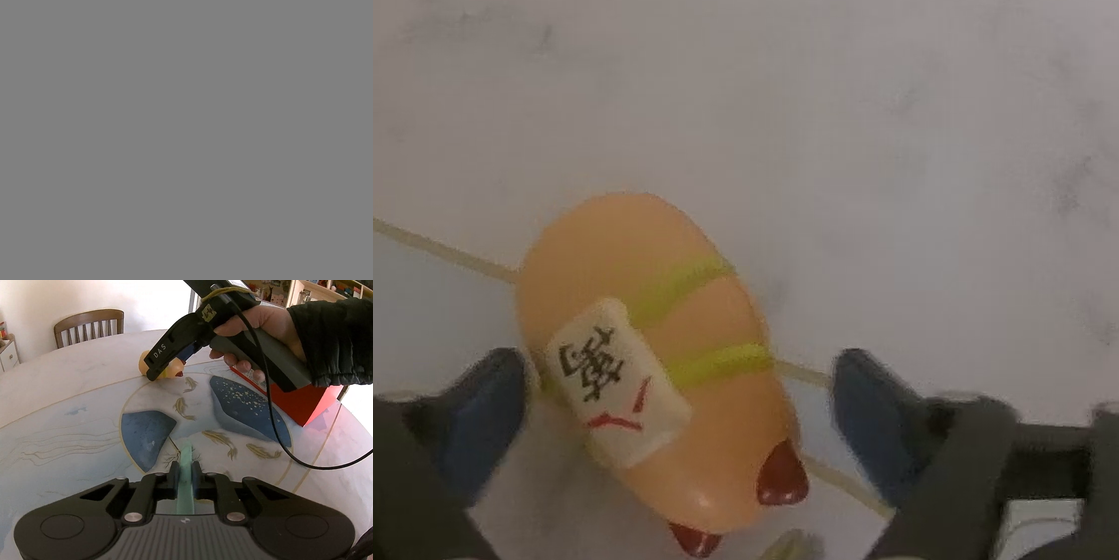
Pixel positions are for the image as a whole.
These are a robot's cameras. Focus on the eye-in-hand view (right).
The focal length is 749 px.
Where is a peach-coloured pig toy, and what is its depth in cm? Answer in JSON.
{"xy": [657, 373], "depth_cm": 13.3}
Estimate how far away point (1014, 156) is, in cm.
23.4
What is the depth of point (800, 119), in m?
0.237
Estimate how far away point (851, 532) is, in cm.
15.9
